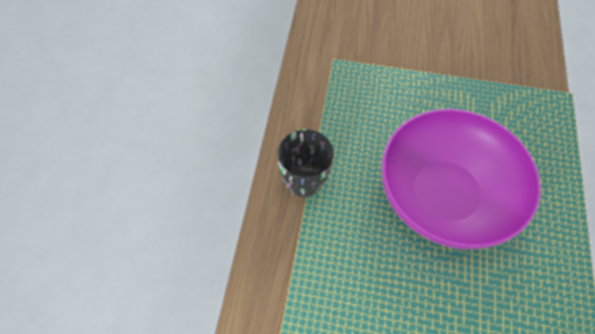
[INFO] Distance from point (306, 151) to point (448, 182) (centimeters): 24
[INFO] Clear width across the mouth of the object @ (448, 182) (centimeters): 22
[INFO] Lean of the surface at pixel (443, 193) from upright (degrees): 90
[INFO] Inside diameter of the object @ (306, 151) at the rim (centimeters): 8
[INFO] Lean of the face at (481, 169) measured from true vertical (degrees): 64
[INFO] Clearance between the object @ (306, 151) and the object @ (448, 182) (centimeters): 8
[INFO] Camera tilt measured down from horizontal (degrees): 62
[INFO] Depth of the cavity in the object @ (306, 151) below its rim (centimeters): 9
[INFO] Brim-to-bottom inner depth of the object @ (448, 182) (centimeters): 6
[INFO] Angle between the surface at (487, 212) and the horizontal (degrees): 25
